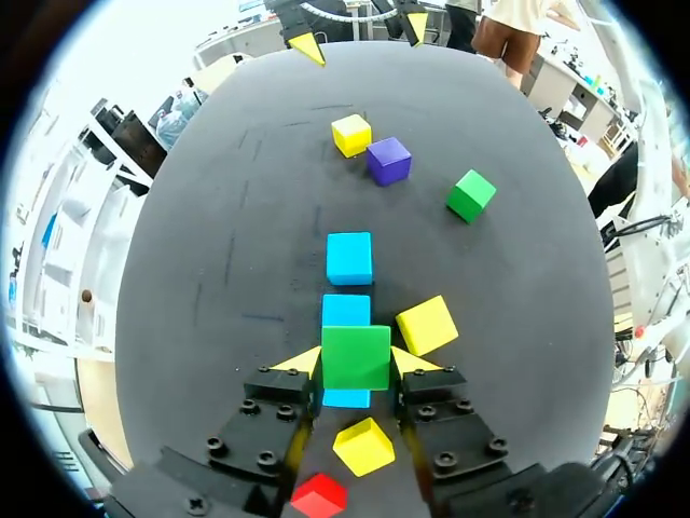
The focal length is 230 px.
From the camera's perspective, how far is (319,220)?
0.197 metres

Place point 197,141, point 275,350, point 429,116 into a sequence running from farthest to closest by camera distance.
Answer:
point 197,141 > point 429,116 > point 275,350

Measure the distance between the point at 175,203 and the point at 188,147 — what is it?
124 mm

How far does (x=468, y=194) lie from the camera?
16.4 cm

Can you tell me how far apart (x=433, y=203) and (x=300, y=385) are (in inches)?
7.29

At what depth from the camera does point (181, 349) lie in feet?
0.538

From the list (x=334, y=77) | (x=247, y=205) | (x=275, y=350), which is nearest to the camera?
(x=275, y=350)

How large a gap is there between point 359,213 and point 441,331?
120 millimetres

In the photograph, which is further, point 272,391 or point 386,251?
point 386,251

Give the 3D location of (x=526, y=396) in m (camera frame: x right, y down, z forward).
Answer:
(0.154, 0.119, 0.134)

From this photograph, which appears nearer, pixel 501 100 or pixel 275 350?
pixel 275 350

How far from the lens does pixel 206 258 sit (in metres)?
0.192

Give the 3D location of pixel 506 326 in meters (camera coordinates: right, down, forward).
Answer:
(0.128, 0.053, 0.157)

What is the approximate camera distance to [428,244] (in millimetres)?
184

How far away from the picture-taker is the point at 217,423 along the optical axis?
0.462 feet

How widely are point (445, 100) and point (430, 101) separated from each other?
2.8cm

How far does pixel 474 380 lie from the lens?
0.480 ft

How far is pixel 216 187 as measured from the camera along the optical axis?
221 millimetres

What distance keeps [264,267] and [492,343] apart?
0.668 ft

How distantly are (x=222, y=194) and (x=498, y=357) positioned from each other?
31.7 centimetres

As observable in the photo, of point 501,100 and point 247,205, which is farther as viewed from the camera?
point 501,100

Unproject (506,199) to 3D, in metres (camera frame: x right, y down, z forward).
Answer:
(0.160, -0.069, 0.195)

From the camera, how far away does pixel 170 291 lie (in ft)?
0.601
